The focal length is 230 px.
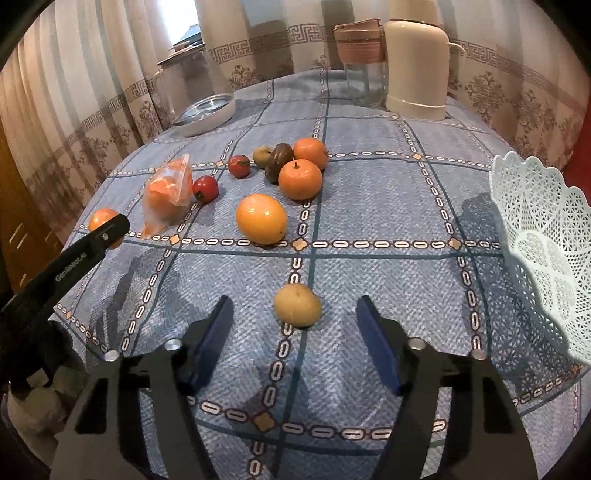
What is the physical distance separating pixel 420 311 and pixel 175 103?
57.5 cm

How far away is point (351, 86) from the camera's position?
0.377 m

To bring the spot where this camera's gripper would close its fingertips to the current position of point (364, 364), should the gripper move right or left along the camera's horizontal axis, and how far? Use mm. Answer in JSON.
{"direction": "right", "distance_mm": 39}

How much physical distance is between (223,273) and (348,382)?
0.393 feet

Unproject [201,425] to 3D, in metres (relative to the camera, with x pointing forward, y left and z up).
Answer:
(0.094, 0.054, -0.109)

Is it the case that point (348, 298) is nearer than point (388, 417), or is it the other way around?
point (388, 417)

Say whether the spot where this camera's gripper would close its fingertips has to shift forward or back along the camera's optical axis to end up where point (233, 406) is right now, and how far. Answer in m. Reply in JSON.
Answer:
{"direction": "back", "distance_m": 0.027}

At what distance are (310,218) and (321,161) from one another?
0.069 meters

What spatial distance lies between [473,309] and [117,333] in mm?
278

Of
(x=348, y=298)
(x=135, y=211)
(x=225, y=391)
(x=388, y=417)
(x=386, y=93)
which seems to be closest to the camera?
(x=388, y=417)

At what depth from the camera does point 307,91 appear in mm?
429

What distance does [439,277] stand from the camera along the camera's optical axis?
0.136 m

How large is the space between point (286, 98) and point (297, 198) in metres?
0.364

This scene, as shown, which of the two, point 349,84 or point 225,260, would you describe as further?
point 349,84

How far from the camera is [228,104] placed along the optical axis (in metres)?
0.404

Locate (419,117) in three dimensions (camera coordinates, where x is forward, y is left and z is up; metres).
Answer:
(0.304, -0.219, 0.215)

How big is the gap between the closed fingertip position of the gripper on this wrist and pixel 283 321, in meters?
0.014

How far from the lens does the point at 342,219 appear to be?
0.186 m

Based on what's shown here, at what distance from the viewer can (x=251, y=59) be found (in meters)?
0.462

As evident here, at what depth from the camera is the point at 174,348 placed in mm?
65

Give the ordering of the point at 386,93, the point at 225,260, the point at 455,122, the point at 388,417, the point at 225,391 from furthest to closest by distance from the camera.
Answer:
the point at 386,93 > the point at 455,122 > the point at 225,260 > the point at 225,391 > the point at 388,417

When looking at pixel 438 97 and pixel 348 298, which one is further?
pixel 438 97

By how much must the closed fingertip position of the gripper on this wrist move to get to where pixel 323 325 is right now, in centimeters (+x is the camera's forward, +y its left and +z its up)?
(0.4, -1.8, -1.5)

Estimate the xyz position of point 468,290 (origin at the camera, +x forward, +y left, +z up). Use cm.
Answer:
(12.2, -12.3, -3.4)

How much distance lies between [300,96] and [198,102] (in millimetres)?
233

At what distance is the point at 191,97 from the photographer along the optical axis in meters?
0.395

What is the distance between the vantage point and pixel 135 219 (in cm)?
24.5
